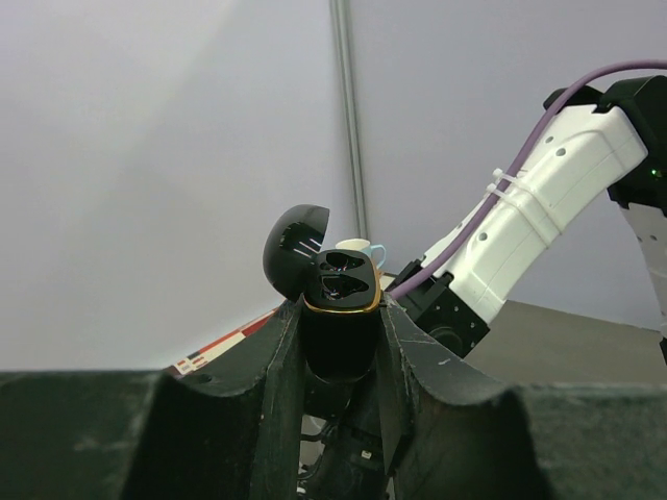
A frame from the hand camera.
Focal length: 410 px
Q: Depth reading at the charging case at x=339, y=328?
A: 11.7 centimeters
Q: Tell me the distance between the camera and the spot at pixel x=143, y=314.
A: 74.4 centimeters
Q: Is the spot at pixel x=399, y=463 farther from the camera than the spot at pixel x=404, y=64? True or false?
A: false
